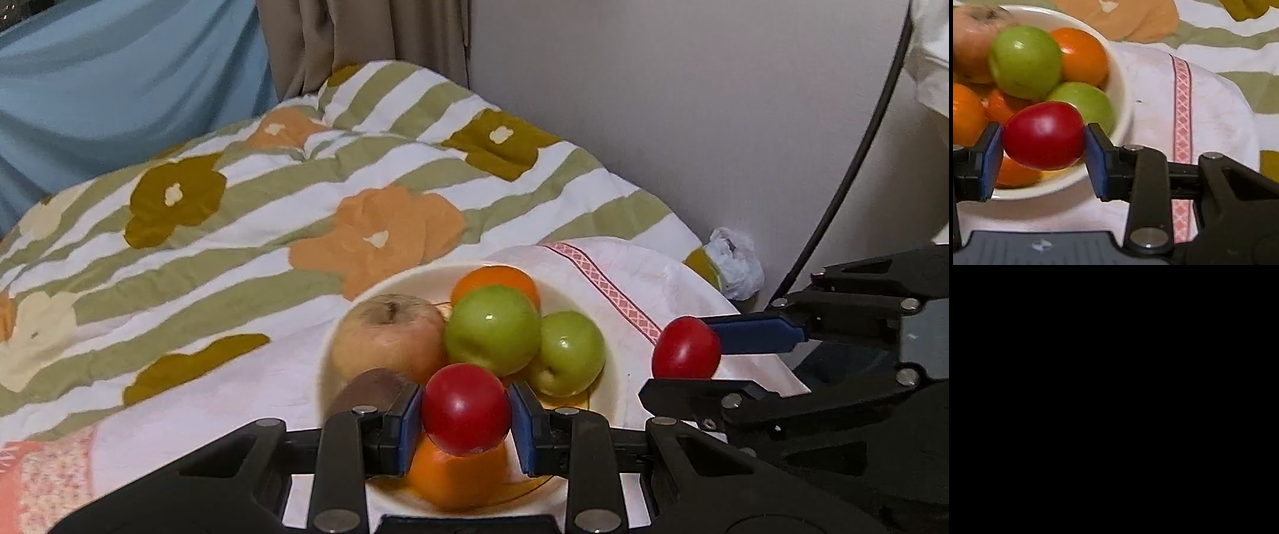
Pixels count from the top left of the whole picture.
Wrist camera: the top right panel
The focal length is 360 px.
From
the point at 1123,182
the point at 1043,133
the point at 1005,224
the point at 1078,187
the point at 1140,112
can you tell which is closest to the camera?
the point at 1123,182

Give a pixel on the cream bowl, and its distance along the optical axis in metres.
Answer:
(1121, 87), 0.297 metres

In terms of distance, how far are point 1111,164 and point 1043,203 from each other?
16.8cm

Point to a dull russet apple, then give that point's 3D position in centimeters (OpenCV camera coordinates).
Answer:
(977,33), at (-10.5, -7.3, 25.5)

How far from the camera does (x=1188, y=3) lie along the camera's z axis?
2.268ft

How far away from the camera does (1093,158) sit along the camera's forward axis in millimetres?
121

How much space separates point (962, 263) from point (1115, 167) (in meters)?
0.058

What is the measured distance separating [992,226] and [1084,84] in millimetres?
122

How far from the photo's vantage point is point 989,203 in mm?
252

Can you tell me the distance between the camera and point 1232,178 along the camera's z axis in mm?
93

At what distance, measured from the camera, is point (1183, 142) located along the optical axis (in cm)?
31.3

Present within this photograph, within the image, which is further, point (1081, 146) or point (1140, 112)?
point (1140, 112)

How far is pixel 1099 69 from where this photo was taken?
0.290 meters

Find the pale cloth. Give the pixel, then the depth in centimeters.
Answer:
[1207,116], 33.0 centimeters

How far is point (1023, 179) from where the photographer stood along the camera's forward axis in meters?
0.242

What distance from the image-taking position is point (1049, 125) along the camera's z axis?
133mm

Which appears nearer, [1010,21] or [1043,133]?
[1043,133]

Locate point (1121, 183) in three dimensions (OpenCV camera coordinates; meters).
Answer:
(0.002, 0.014, 0.103)

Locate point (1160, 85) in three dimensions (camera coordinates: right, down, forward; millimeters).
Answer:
(42, -43, 342)

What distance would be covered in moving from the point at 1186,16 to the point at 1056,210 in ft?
1.744
